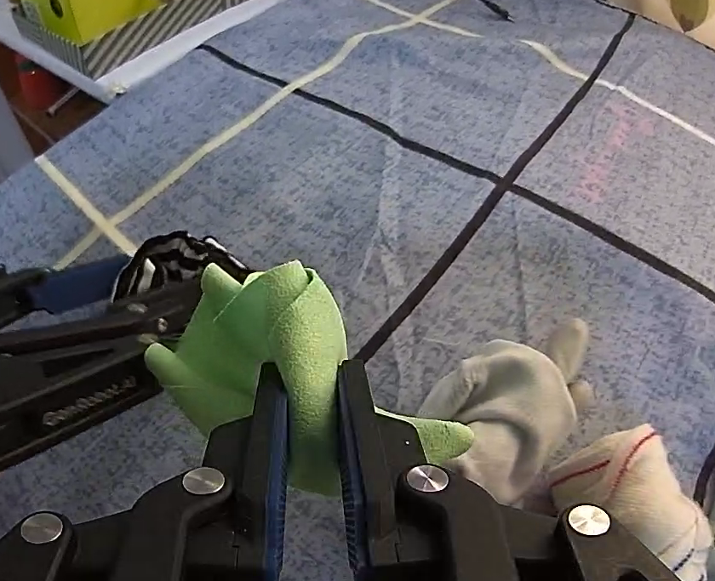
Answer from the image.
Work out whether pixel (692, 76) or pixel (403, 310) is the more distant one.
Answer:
pixel (692, 76)
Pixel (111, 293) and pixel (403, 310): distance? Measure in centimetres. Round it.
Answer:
14
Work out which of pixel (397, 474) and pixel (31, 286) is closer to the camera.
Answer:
pixel (397, 474)
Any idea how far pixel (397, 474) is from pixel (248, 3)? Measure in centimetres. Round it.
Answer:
49
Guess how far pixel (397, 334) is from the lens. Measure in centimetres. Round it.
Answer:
23
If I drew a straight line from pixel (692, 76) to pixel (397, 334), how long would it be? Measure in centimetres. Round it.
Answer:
35
